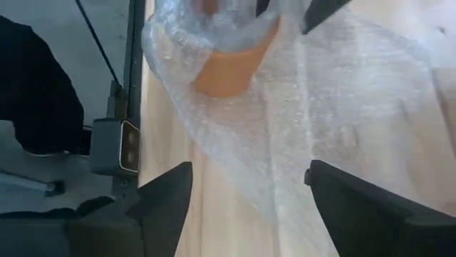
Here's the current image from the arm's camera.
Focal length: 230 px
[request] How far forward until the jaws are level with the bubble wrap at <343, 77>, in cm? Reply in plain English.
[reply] The gripper's remaining advance to be level with the bubble wrap at <343, 77> is 19.7 cm.
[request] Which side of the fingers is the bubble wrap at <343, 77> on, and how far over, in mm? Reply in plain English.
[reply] The horizontal offset in the image from the tool tip to the bubble wrap at <343, 77> is 135 mm right.
